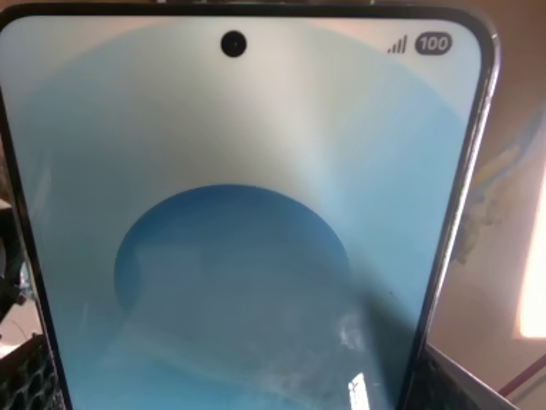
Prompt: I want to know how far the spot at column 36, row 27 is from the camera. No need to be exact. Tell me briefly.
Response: 2 inches or so.

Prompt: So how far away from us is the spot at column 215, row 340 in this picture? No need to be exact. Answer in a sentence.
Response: I'd say 3 inches.

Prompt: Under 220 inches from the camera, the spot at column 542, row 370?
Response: Yes.

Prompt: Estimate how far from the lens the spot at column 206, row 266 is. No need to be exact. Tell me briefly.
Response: About 3 inches.

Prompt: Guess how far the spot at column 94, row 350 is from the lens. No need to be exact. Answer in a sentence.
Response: The spot at column 94, row 350 sits about 3 inches away.

